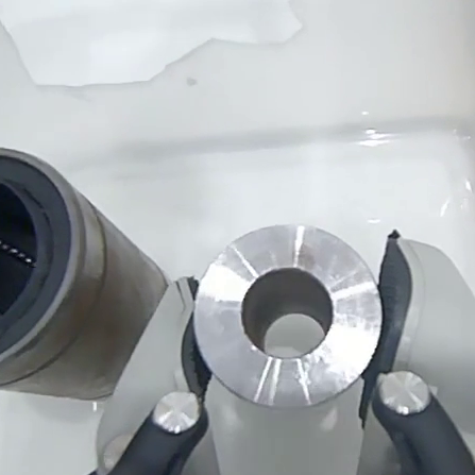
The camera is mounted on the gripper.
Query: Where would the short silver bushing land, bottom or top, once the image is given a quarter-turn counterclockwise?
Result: top
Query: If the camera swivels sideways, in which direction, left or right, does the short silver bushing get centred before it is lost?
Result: right
